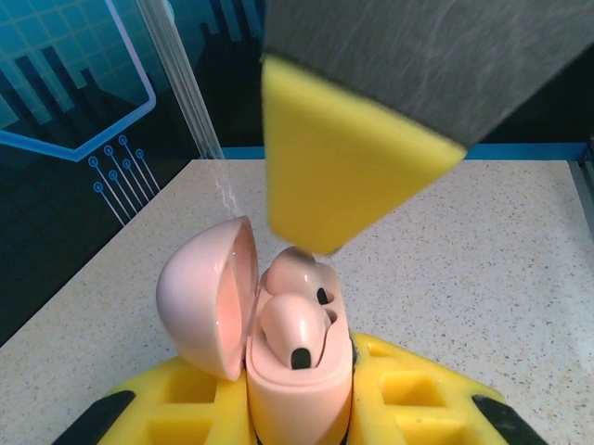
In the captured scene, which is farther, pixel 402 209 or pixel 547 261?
pixel 402 209

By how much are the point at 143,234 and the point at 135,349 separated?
0.243 meters

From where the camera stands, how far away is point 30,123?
512 millimetres

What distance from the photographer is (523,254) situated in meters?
0.422

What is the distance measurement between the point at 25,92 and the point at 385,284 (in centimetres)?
55.6

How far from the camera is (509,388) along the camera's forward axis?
0.314m

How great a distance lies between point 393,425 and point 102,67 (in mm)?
714

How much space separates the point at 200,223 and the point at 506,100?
59.3cm

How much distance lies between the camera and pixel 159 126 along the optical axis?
0.726 metres

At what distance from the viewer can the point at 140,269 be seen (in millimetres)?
553

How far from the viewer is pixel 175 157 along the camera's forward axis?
0.774 metres

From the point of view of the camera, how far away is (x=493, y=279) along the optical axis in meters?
0.404

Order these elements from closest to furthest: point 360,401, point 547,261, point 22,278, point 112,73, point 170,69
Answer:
1. point 360,401
2. point 547,261
3. point 22,278
4. point 112,73
5. point 170,69

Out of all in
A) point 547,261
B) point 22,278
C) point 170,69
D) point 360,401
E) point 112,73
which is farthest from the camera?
point 170,69

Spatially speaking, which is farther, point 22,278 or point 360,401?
point 22,278

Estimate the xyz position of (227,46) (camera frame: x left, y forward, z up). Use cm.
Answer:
(13.2, 68.8, 33.6)

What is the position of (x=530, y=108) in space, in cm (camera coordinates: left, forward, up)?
(-37.3, 57.2, 18.3)

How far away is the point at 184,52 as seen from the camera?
2.360 ft

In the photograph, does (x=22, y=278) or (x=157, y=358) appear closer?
(x=157, y=358)

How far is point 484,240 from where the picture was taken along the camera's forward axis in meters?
0.451

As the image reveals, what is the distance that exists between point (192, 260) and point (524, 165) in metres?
0.615

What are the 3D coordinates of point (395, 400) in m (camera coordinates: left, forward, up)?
(-0.019, 0.068, -0.034)
